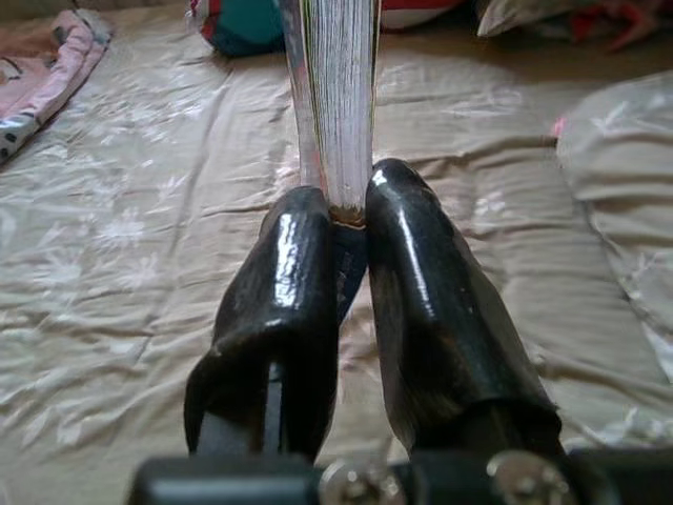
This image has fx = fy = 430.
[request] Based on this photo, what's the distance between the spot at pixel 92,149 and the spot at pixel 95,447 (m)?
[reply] Looks like 0.584 metres.
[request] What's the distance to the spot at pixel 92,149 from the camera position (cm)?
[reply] Depth: 79.3 centimetres.
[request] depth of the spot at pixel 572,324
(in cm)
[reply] The camera is 44.8 centimetres from the spot at pixel 572,324.
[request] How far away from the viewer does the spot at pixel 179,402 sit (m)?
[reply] I'd say 0.441 metres.
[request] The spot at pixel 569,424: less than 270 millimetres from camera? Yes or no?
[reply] no
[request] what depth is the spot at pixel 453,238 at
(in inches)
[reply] Around 3.0 inches.
